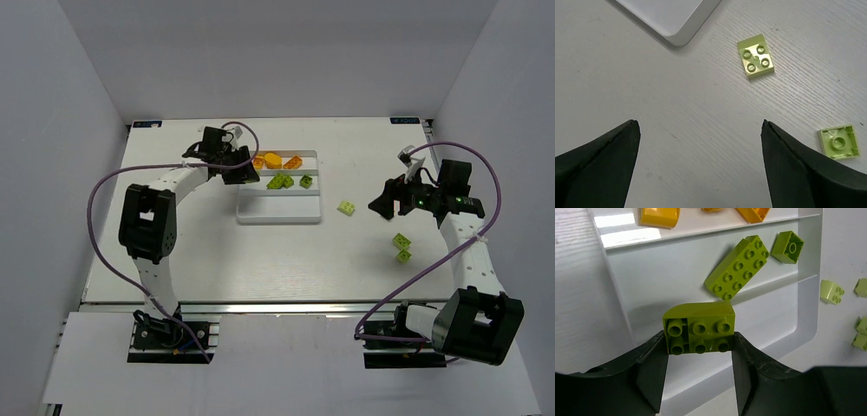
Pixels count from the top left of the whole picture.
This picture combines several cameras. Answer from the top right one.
Sideways distance, fingertips to the pale lime lego at (755, 58)? Tell me briefly.
About 5.5 cm right, I think.

How deep is the pale lime lego at (755, 58) relative to the fingertips, in the gripper's pointing direction? Tell me briefly.
Still 14.6 cm.

